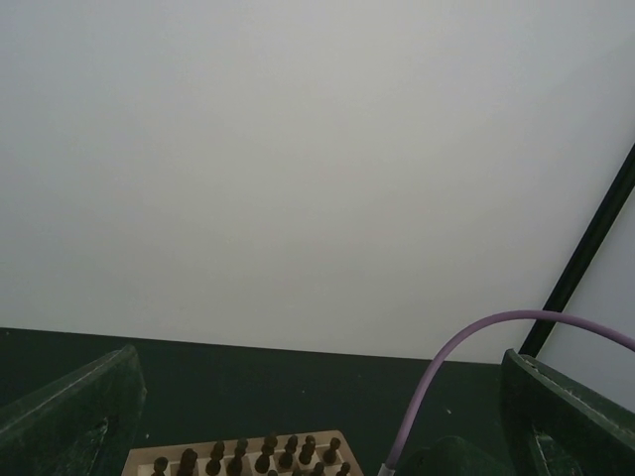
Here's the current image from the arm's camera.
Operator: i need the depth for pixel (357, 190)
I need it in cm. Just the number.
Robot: 68.3
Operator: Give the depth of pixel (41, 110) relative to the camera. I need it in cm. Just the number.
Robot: 50.9
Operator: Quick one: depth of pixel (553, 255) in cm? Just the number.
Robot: 88.3
